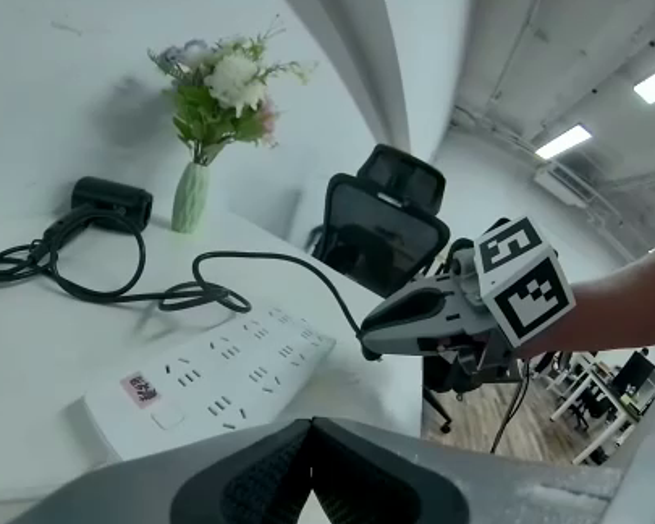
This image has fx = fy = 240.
i need the depth for the strip at pixel (209, 372)
(Unit: mm) Just the number.

149

Can you measure the spot at (105, 366) to the spot at (112, 384) (mm)? Just the number.

54

The strip at pixel (209, 372) to the spot at (372, 126), how far (mm)? Just the number.

1626

the depth at the spot at (521, 170) (mm)? Just the number.

4017

